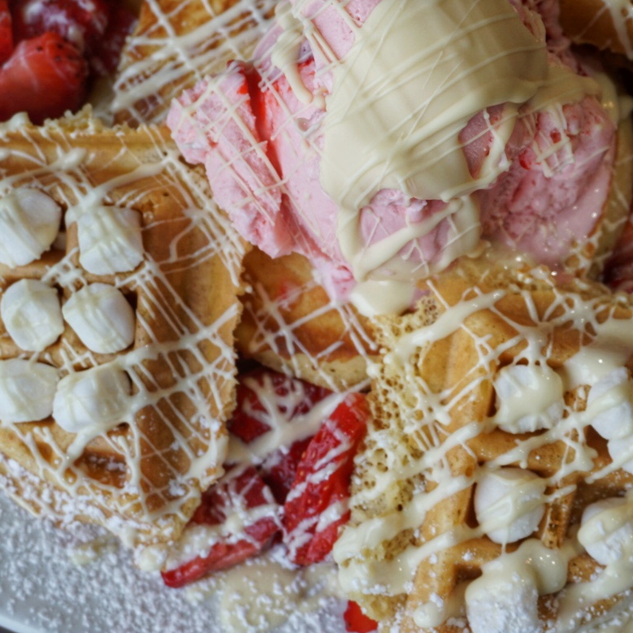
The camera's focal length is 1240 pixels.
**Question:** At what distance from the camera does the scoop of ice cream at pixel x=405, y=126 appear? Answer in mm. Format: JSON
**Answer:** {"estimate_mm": 208}

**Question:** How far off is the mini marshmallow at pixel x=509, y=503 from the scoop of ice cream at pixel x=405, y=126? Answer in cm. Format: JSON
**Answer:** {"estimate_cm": 7.0}

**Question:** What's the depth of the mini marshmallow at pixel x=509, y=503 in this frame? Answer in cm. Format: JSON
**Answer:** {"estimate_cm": 22.1}

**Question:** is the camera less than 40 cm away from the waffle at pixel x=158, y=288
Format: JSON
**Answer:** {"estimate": true}

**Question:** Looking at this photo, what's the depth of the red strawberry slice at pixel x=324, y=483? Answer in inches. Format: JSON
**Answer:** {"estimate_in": 9.4}

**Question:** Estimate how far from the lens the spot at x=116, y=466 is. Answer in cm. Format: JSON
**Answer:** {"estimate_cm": 24.0}

